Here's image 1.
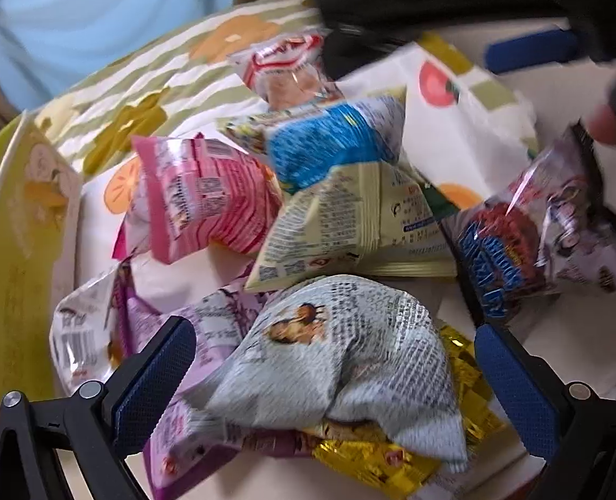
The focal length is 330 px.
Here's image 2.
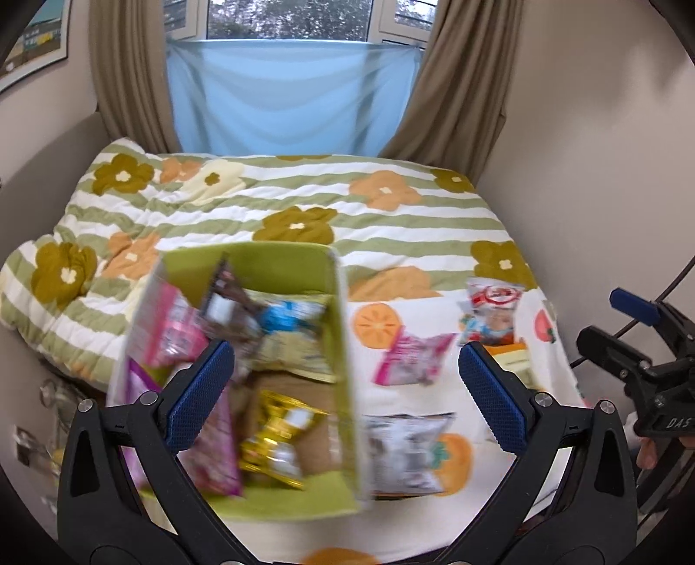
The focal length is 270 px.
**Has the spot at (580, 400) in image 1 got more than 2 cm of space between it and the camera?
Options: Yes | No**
Yes

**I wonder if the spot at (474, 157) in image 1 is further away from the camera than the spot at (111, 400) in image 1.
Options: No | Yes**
Yes

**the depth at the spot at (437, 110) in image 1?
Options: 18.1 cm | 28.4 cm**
28.4 cm

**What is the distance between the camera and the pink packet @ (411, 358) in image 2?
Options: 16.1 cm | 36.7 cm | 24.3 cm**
36.7 cm

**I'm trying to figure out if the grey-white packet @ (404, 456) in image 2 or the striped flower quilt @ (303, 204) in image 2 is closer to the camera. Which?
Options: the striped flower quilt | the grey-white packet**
the grey-white packet

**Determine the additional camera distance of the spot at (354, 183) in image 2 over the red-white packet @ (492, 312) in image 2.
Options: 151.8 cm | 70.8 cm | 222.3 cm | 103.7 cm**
70.8 cm

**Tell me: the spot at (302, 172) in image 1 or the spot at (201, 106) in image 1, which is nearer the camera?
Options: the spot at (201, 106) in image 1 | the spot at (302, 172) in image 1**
the spot at (302, 172) in image 1

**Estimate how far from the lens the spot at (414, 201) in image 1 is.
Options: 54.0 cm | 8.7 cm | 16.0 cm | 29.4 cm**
16.0 cm

